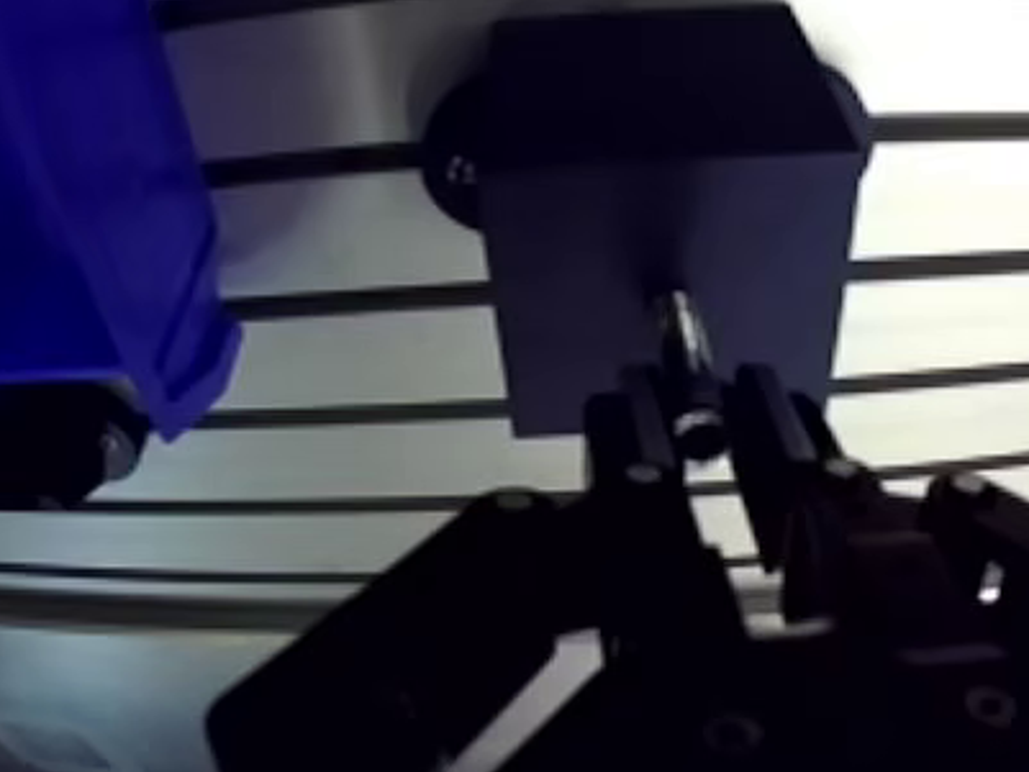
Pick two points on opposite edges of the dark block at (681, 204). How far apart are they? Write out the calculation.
True span ≈ 7.5 cm
Endpoints: (480, 235), (861, 177)
Span in pixels = √((861 - 480)² + (235 - 177)²) = 385 px
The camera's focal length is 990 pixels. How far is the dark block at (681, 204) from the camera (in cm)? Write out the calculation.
Distance = focal length × true span / span in pixels = 990 × 7.5 / 385 = 19.3 cm
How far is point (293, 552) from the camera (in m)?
0.39
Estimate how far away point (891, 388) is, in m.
0.32
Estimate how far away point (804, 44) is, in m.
0.21
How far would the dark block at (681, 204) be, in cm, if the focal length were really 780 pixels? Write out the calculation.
Distance = focal length × true span / span in pixels = 780 × 7.5 / 385 = 15.2 cm
